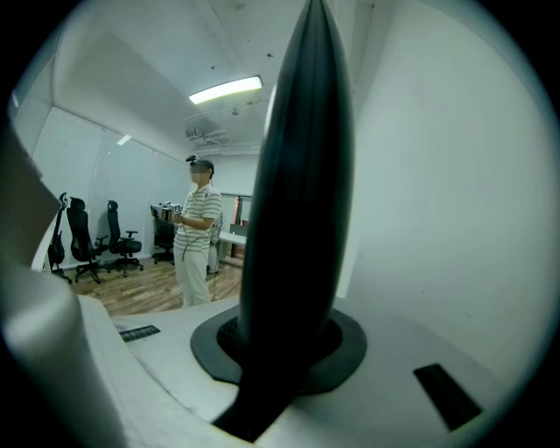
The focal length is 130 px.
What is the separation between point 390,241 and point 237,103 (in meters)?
2.54

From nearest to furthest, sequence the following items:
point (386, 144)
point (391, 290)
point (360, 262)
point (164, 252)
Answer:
point (391, 290), point (386, 144), point (360, 262), point (164, 252)

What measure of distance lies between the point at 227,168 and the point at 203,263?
280.2cm

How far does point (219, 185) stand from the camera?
3.15m

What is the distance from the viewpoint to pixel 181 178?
2.77 m

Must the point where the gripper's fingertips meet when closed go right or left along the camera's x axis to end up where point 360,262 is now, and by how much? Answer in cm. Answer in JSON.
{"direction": "right", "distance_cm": 72.5}

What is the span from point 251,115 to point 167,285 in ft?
11.79

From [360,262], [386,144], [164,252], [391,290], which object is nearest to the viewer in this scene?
[391,290]

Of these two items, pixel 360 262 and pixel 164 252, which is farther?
pixel 164 252

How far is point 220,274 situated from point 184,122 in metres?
3.66

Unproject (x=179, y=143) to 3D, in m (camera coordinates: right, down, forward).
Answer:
(-2.422, -1.954, 2.441)

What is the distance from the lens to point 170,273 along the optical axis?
6.151 ft

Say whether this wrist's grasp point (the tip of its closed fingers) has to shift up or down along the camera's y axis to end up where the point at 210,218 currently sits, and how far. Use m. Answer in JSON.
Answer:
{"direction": "up", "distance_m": 0.098}

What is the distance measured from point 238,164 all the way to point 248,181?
0.55 meters

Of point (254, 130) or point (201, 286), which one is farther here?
point (254, 130)

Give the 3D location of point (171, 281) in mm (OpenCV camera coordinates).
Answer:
(-1742, 926, 1678)

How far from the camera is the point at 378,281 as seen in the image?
2.348 feet

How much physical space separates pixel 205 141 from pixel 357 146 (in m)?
3.42

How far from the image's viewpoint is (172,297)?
1.34m

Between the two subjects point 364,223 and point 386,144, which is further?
point 364,223

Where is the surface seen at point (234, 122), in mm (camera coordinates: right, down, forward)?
(-1109, -2435, 2636)

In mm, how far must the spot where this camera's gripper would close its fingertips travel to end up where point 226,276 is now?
2668

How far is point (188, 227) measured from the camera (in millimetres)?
1005

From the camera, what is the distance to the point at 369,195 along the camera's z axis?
41.23 inches

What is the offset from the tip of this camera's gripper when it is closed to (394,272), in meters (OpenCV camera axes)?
(0.647, 0.221, 0.475)

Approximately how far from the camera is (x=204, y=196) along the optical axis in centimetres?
103.6

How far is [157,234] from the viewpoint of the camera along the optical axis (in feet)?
7.08
